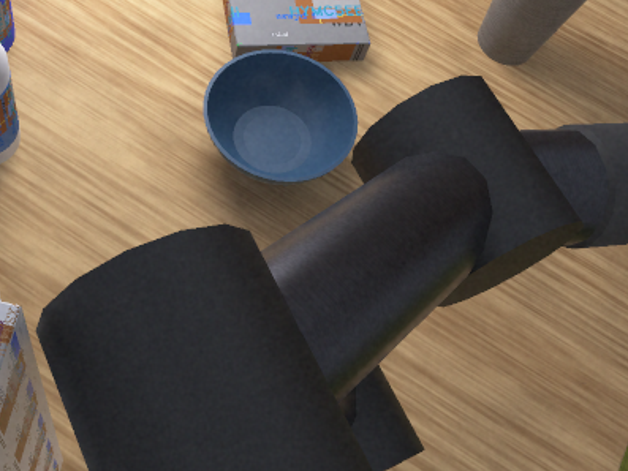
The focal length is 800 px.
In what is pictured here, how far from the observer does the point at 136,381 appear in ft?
0.828

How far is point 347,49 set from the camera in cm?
68.3

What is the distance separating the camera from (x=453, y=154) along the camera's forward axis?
1.381 feet

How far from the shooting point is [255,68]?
0.638 metres

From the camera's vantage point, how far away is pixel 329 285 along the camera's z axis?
0.313 metres

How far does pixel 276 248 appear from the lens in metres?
0.331

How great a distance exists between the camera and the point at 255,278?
281 mm
